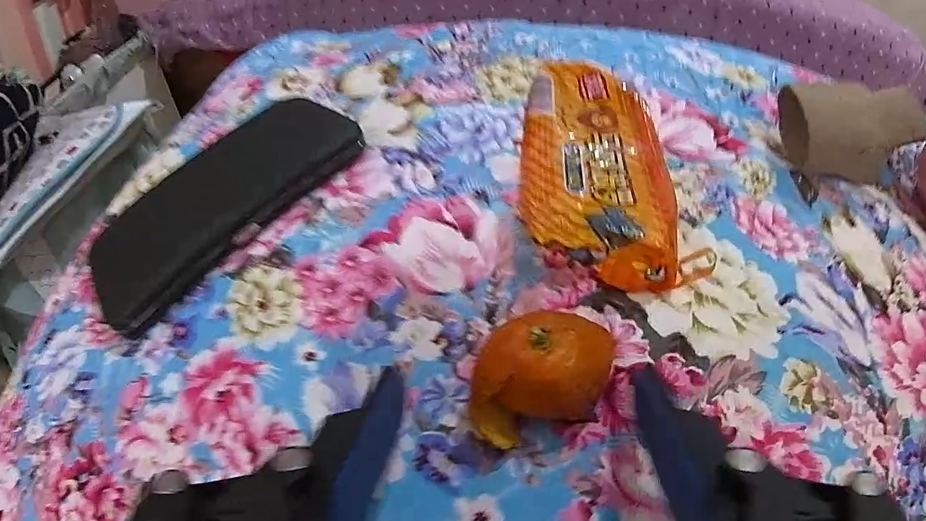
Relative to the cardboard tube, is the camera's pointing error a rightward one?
no

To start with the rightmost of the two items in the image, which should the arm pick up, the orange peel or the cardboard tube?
the cardboard tube

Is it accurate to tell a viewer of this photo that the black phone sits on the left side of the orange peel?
yes

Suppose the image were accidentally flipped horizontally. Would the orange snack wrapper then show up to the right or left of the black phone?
left

